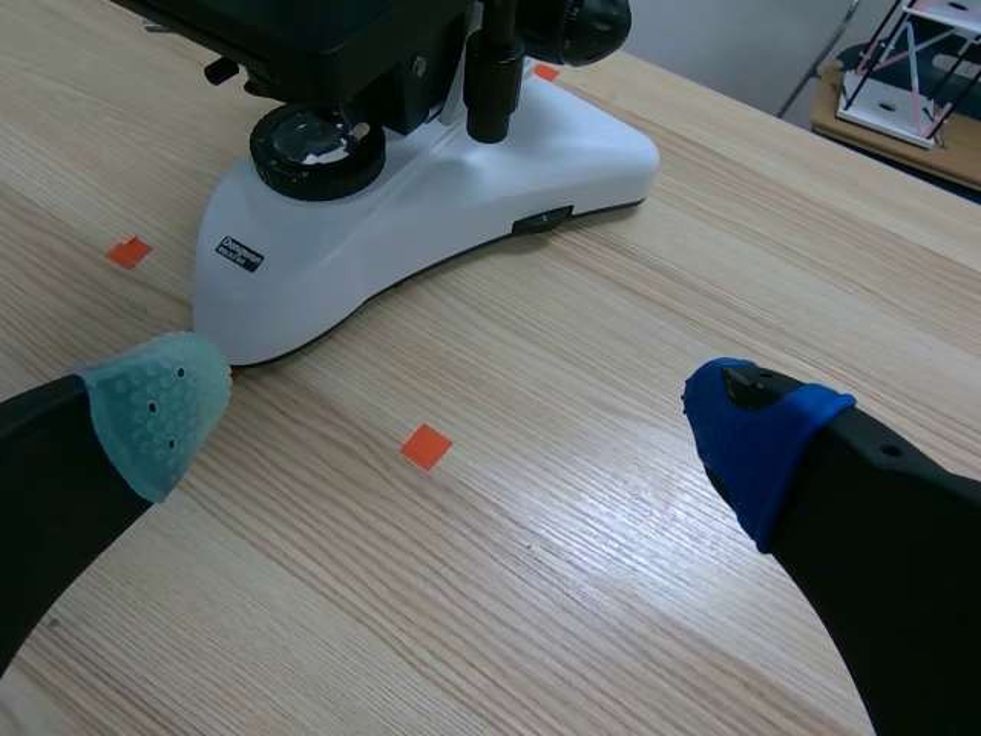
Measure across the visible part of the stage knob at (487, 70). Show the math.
Actual size ≈ 2.6 cm
Edge pixels: (464, 69), (521, 73)
Size in the image = √((521 - 464)² + (73 - 69)²) = 57 px
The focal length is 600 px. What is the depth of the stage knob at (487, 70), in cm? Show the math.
Distance = focal length × actual size / size in the image = 600 × 2.6 / 57 = 27.4 cm
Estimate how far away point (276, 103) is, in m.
0.429
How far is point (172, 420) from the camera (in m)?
0.098
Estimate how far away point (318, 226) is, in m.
0.283
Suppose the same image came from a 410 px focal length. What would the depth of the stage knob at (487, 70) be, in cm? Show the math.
Distance = focal length × actual size / size in the image = 410 × 2.6 / 57 = 18.7 cm
